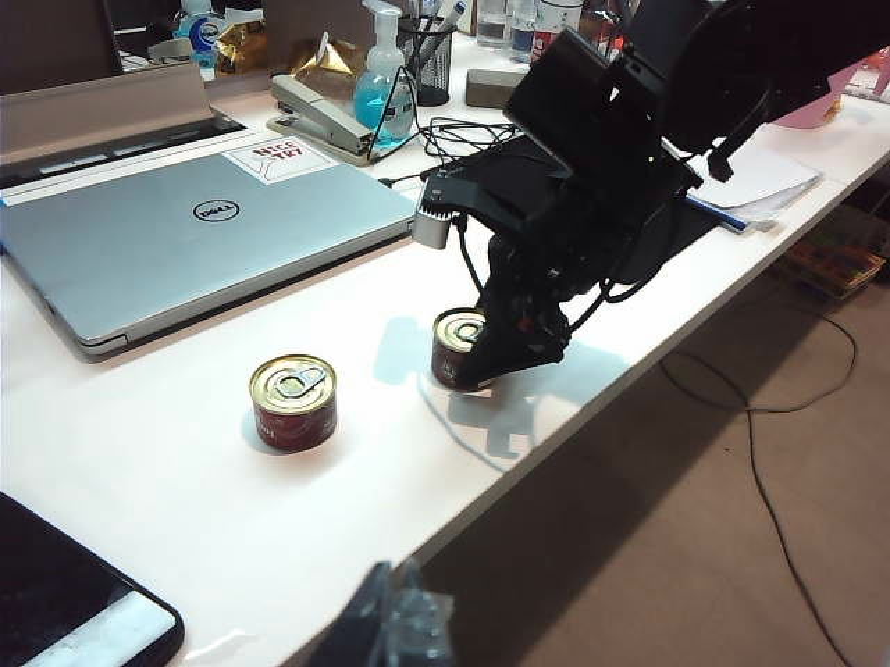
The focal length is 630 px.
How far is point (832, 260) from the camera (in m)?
2.09
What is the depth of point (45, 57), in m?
0.70
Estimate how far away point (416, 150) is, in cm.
78.4
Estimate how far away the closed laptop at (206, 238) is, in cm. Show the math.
True span ~ 32.1 cm
Edges: (34, 286), (390, 189)
Span in pixels = sqrt((390 - 34)**2 + (286 - 189)**2) = 369 px
Distance from the camera = focal length * true span / span in pixels = 630 * 32.1 / 369 = 54.8 cm
